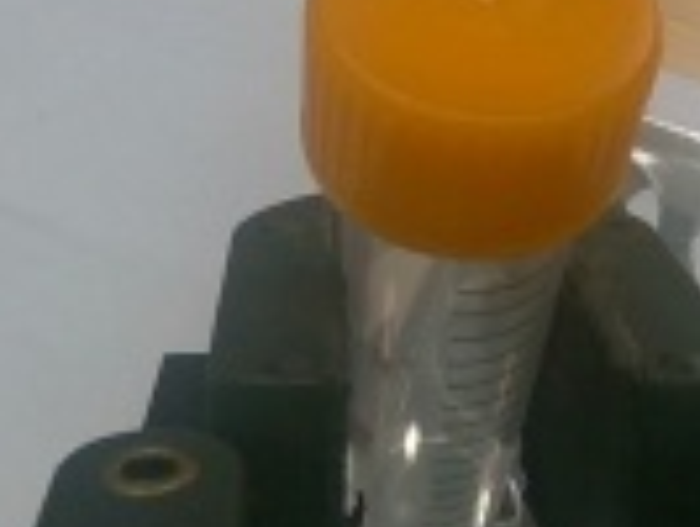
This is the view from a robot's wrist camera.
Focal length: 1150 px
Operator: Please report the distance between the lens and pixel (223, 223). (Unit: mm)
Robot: 233
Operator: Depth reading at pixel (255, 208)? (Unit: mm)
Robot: 236
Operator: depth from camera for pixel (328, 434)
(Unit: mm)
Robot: 77
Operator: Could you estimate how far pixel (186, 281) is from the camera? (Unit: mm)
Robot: 225
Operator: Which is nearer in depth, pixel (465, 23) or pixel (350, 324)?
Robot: pixel (465, 23)
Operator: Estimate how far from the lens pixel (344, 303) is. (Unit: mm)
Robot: 82
